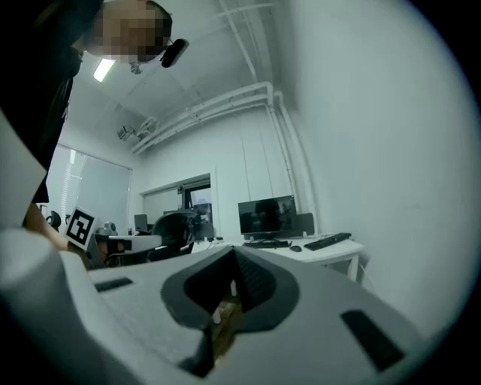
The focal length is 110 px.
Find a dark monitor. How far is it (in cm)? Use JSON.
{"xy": [266, 216], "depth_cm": 117.3}
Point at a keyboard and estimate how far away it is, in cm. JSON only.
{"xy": [333, 240], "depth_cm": 69.4}
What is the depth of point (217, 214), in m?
1.566
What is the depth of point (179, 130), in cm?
187.9
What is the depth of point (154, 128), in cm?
192.4
